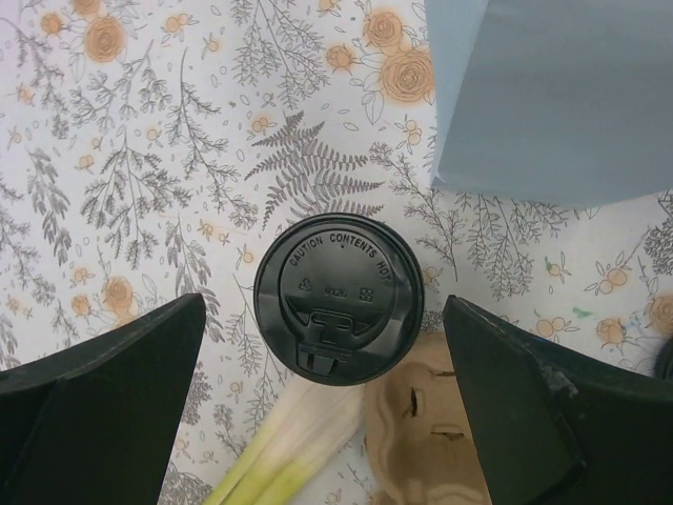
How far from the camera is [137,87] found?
0.350 meters

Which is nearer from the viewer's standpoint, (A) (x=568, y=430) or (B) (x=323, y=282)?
(A) (x=568, y=430)

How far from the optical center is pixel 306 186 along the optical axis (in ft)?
1.071

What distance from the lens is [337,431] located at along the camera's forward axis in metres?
0.285

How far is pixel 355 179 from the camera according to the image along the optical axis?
0.320 meters

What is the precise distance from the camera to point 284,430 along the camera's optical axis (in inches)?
11.53

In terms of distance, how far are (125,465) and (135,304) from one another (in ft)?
0.935

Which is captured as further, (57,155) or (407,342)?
(57,155)

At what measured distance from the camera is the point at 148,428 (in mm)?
106

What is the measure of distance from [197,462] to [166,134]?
10.94 inches

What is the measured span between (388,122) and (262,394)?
0.237 m

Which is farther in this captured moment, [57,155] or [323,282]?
[57,155]

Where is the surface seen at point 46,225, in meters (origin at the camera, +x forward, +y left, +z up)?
(0.367, 0.253, 0.028)

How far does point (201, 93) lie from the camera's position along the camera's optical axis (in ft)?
1.117

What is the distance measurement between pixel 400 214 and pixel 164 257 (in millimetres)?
199

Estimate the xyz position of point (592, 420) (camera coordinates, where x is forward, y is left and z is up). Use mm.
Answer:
(67, -43, -27)

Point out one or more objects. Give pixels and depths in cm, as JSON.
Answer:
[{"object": "black dome lid", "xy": [339, 295], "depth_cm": 20.1}]

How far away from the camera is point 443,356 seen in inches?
9.55
